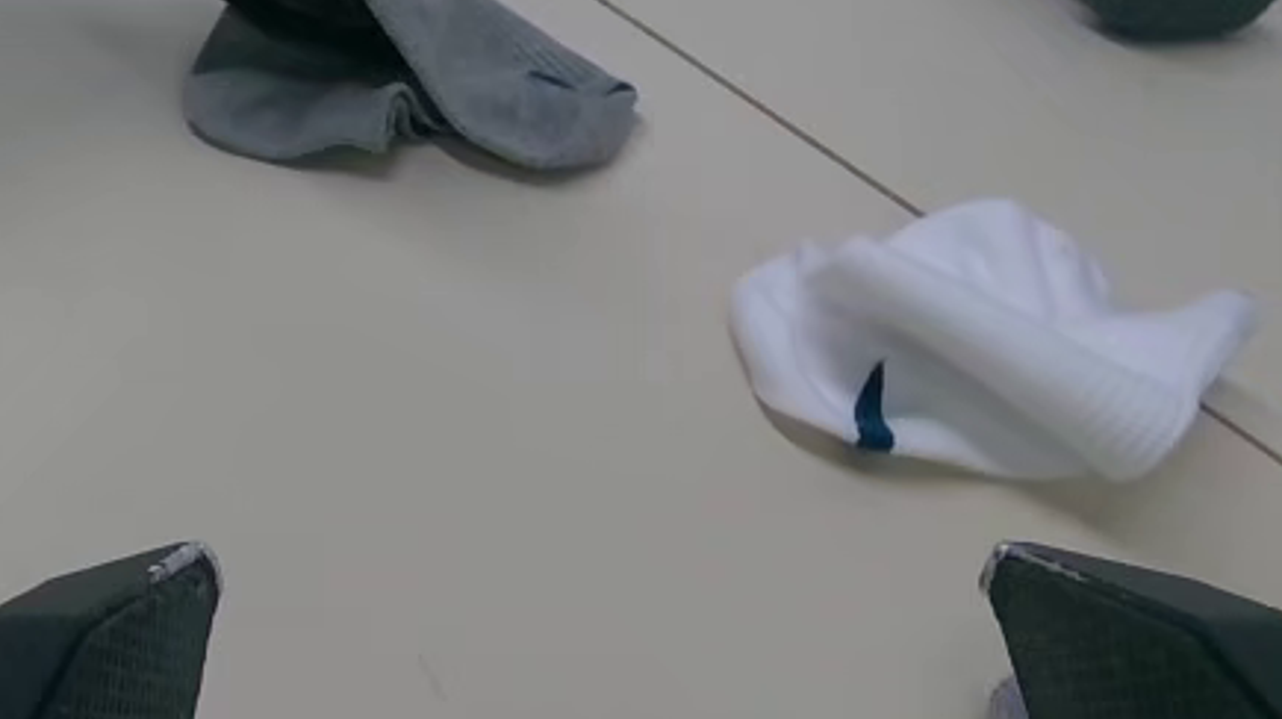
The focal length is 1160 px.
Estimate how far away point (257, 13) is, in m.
0.34
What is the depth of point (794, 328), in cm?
28.3
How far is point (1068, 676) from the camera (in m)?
0.09
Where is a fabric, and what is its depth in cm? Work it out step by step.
Position in the image: (968, 340)
Edge pixels: (737, 286), (1215, 379)
Span in the image = sqrt((1215 - 737)^2 + (379 - 286)^2) = 487 px
Physical span ≈ 11.3 cm
Depth = focal length * physical span / span in the image = 1160 * 11.3 / 487 = 26.9 cm
